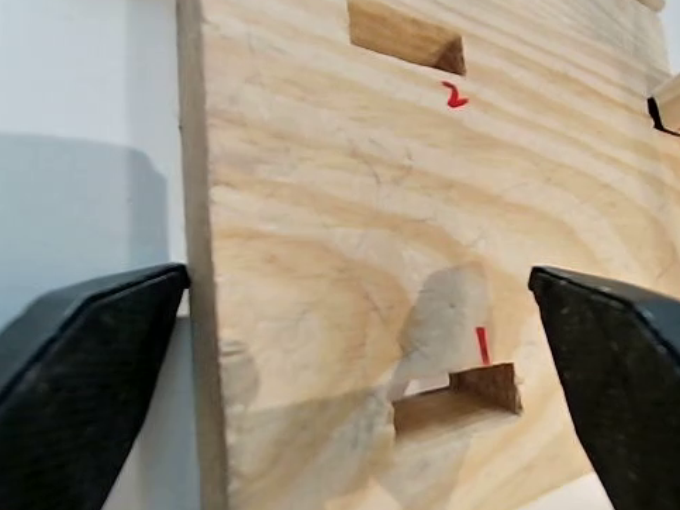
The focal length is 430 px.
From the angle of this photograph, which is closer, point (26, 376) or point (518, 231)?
point (26, 376)

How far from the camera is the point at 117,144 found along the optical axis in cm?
9.7

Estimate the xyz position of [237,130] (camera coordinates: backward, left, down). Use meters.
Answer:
(-0.088, 0.021, -0.025)

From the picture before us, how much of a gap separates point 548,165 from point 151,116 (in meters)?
0.113

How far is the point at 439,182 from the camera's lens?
11.0cm

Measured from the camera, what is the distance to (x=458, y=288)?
0.105 meters

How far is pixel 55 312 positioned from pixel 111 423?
0.072 ft

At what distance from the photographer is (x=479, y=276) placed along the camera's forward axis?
0.108 m

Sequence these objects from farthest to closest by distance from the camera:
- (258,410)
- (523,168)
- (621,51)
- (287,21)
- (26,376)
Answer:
1. (621,51)
2. (523,168)
3. (287,21)
4. (258,410)
5. (26,376)

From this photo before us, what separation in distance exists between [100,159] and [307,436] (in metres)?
0.073

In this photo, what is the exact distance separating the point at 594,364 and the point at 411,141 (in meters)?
0.065

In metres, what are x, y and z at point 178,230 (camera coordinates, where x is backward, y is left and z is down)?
(-0.100, 0.037, -0.006)

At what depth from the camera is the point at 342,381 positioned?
0.283ft

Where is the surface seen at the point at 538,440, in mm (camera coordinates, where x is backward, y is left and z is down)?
(-105, -49, 46)

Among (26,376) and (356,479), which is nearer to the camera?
(26,376)

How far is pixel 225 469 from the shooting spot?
0.075 m

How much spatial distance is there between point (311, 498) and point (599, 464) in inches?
2.02

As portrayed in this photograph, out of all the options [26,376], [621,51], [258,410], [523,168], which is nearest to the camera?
[26,376]

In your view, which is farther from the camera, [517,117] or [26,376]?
[517,117]

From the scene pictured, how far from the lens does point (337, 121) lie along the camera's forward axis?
100 millimetres

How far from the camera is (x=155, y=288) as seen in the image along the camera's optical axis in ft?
0.284

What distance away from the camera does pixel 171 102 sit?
0.104 m

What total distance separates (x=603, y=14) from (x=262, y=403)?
198 mm
